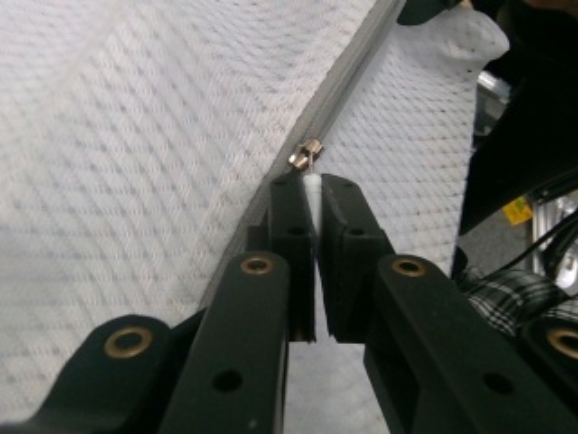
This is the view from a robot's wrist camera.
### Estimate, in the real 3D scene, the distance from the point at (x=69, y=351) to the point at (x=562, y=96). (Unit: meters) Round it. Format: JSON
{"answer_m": 0.35}

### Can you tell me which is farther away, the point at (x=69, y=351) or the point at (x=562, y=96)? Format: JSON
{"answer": "point at (x=562, y=96)"}

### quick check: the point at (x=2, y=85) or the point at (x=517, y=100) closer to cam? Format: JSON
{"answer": "point at (x=2, y=85)"}

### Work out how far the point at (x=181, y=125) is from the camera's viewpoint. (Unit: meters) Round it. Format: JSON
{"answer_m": 0.16}

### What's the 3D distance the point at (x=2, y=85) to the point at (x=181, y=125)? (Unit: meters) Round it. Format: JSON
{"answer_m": 0.06}

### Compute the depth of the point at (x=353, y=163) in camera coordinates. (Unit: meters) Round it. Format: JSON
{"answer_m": 0.16}

